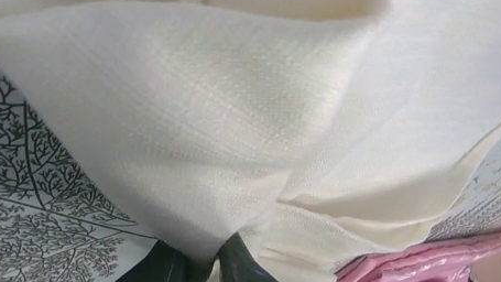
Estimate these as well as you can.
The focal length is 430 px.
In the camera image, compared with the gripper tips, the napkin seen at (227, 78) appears higher.
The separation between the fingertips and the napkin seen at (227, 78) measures 71 millimeters.
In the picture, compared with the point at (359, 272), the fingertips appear higher.
